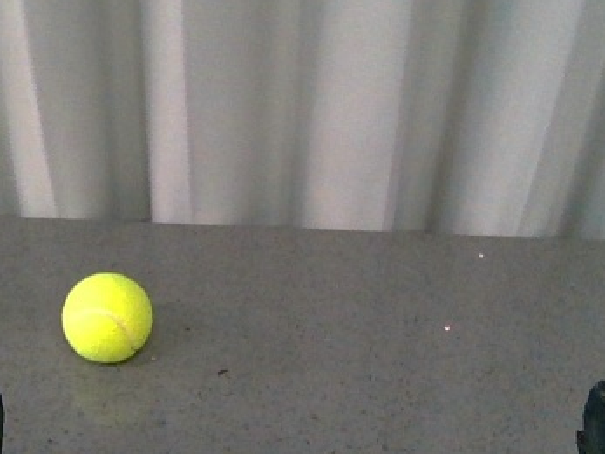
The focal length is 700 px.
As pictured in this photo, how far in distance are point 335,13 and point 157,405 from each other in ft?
1.224

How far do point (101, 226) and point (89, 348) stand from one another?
23.3 cm

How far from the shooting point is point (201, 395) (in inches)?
19.58

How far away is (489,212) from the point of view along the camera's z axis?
0.742 m

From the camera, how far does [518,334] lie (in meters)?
0.596

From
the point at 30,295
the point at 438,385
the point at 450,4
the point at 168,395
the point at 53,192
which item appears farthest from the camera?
the point at 53,192

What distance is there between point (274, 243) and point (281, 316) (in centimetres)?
12.2

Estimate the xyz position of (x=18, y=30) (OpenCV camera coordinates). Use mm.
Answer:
(-256, -178, 605)

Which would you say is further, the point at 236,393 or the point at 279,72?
the point at 279,72

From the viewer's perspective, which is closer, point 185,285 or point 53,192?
point 185,285

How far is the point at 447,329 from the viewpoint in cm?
59.5

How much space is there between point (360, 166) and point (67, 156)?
294 mm

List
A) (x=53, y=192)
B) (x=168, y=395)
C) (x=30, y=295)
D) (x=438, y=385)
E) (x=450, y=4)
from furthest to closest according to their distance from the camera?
(x=53, y=192)
(x=450, y=4)
(x=30, y=295)
(x=438, y=385)
(x=168, y=395)

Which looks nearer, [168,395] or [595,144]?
[168,395]

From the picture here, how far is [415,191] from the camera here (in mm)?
745

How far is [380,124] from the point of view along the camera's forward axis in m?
0.681

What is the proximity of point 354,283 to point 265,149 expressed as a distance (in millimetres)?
167

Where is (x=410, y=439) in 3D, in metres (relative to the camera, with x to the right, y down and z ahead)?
(0.073, 0.144, 0.479)

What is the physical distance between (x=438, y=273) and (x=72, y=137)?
379 mm

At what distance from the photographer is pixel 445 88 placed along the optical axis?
696 mm

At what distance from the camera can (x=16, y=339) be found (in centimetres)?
53.1

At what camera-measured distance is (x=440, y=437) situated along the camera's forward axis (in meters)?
0.483

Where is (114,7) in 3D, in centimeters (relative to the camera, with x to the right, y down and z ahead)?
(-17.5, -20.3, 63.3)
